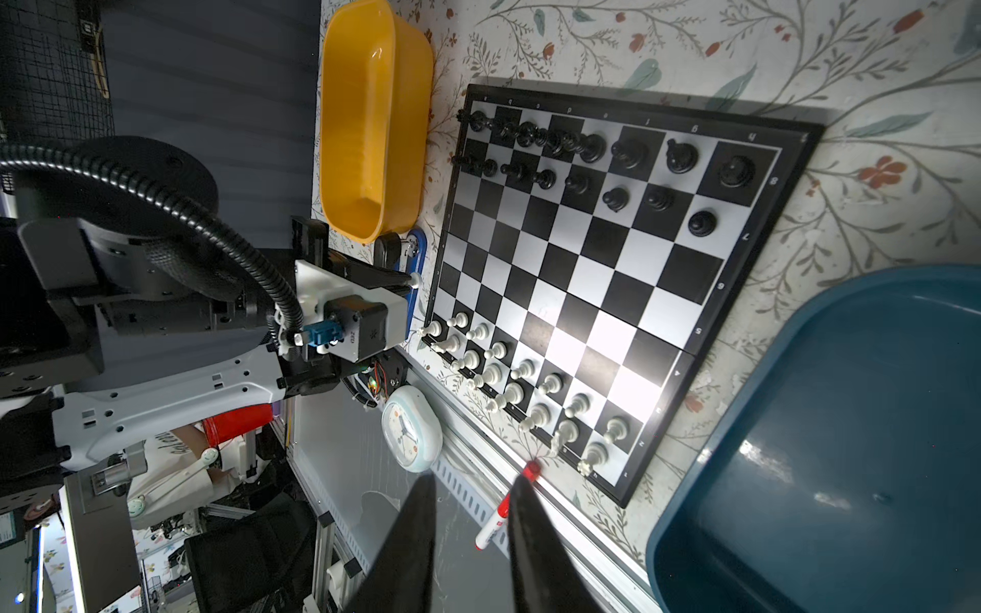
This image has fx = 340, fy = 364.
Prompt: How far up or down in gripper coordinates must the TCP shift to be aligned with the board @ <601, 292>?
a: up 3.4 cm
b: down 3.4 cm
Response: b: down 3.4 cm

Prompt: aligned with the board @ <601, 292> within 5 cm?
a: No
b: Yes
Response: a: No

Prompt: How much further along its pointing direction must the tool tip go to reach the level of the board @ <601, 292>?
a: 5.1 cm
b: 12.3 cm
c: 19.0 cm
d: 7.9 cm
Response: c: 19.0 cm

